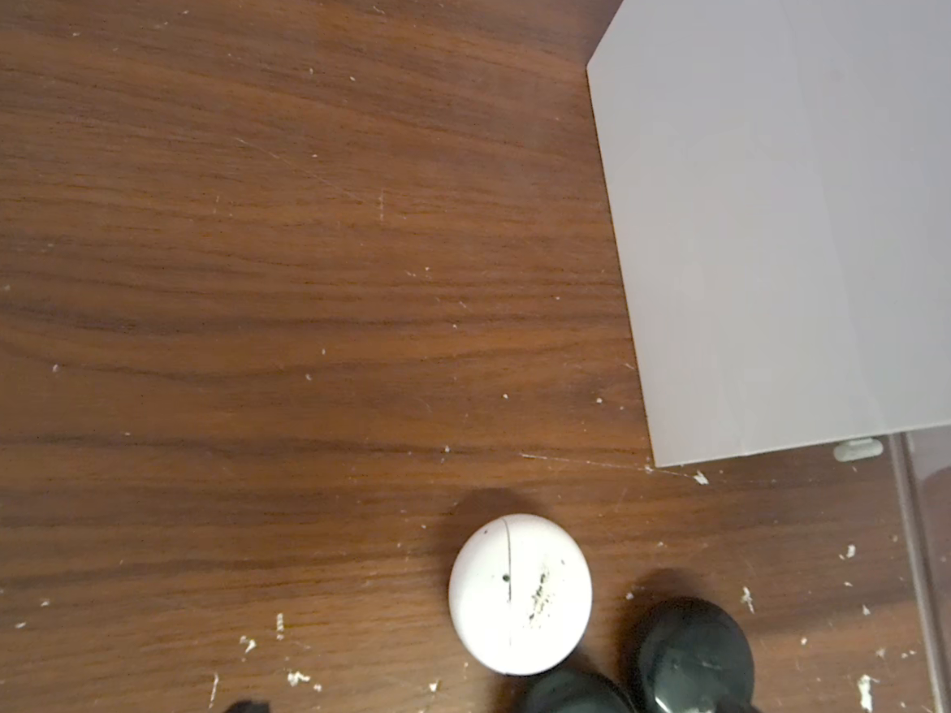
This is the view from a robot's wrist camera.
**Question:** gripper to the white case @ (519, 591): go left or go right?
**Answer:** Right for the white case @ (519, 591).

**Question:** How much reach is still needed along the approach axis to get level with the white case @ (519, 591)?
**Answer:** 7.0 cm in the pointing direction.

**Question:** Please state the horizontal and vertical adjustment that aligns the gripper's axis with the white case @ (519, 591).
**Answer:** It's 1.1 cm right and 4.6 cm down.

